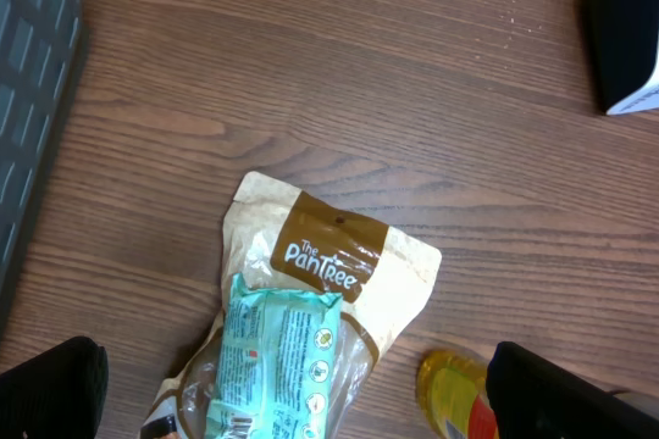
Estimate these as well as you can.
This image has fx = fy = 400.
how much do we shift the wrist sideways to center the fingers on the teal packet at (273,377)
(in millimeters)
left 9 millimeters
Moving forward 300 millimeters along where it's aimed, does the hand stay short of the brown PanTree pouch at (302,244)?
no
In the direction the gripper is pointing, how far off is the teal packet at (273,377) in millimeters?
104 millimeters
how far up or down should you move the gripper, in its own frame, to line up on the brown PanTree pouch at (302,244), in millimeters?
down 61 millimeters
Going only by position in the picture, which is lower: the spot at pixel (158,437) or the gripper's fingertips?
the spot at pixel (158,437)
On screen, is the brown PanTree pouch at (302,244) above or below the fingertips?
above
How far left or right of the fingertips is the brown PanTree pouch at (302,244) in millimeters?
right 8 millimeters
